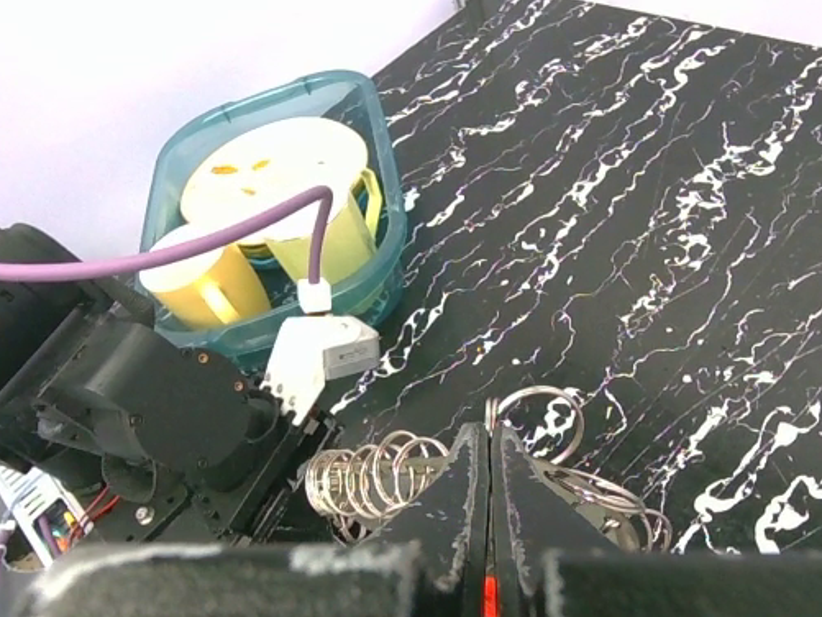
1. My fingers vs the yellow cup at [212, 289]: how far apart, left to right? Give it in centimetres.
Left by 22.8 cm
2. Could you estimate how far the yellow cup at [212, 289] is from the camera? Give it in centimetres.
52.0 cm
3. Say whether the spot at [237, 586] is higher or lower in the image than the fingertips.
Lower
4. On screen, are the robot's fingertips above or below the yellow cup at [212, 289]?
Below
